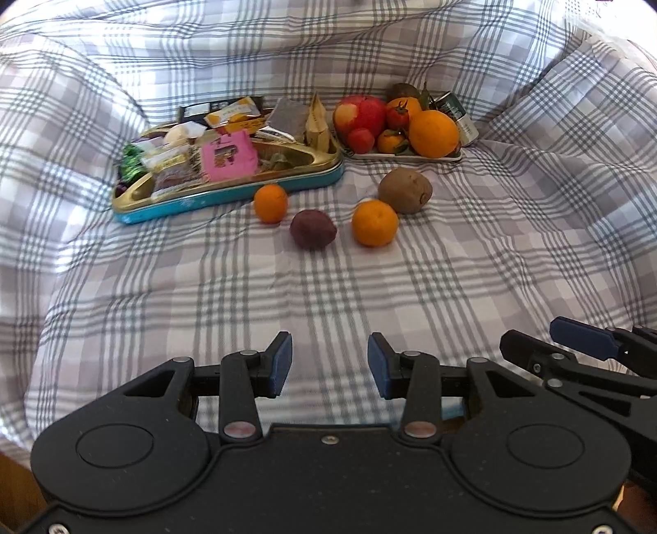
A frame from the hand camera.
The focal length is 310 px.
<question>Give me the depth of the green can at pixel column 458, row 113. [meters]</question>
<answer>Roughly 0.431 meters from the viewpoint.</answer>
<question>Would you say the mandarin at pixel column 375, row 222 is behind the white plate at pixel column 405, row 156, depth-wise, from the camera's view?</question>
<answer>No</answer>
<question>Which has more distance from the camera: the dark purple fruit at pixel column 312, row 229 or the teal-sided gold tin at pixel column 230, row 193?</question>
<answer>Farther: the teal-sided gold tin</answer>
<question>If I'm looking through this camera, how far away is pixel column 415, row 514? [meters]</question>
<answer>Looks like 0.037 meters.</answer>
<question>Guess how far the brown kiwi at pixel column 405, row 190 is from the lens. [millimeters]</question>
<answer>The camera is 300 millimeters from the brown kiwi at pixel column 405, row 190.</answer>
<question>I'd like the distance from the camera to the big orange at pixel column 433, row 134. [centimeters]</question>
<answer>The depth is 35.1 centimeters.</answer>
